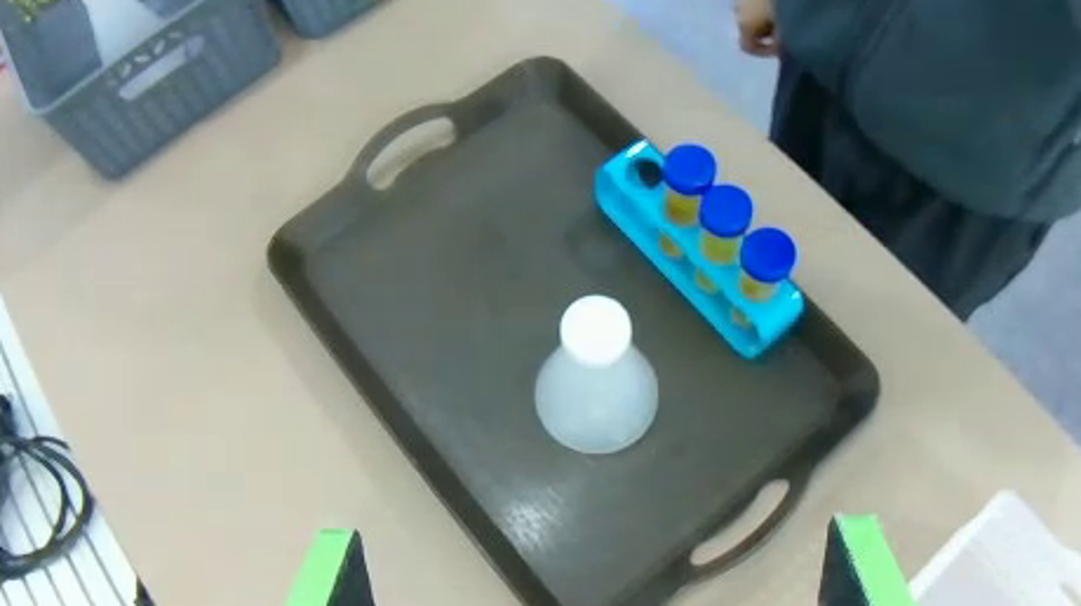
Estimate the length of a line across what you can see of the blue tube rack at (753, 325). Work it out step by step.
Real span: about 17.4 cm
Edges: (609, 162), (783, 336)
Apparent span = sqrt((783 - 609)^2 + (336 - 162)^2) = 246 px
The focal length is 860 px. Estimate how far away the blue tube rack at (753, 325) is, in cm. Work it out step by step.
Distance from the camera = focal length * real span / apparent span = 860 * 17.4 / 246 = 60.8 cm
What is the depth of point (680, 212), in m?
0.581
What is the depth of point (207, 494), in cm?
57.6
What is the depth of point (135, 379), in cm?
61.2
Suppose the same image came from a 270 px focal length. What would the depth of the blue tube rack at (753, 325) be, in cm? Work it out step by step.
Distance from the camera = focal length * real span / apparent span = 270 * 17.4 / 246 = 19.1 cm
